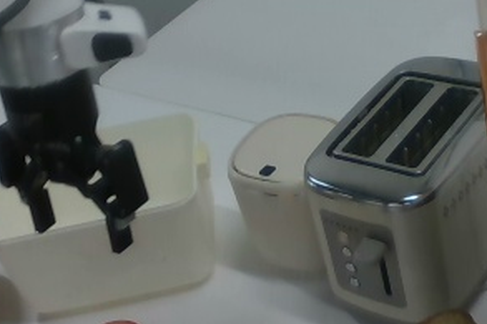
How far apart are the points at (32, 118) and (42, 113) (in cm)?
1.0
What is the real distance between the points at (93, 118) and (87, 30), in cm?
8.4
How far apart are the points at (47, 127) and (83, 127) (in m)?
0.031
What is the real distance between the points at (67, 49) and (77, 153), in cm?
9.8
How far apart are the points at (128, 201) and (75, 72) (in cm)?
11.6
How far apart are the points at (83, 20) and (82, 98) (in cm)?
6.6
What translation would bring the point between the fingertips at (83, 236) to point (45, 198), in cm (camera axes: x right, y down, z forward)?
-3.8, -3.3, 1.5
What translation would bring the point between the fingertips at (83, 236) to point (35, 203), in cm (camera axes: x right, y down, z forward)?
-4.4, -2.9, 0.5
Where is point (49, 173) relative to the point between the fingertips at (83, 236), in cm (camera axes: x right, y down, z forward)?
-2.4, -5.9, -3.3
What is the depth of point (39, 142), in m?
0.820
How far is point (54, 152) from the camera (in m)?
0.854
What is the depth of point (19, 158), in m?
0.906
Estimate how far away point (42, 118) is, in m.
0.810
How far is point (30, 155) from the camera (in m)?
0.873
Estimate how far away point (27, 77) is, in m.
0.788
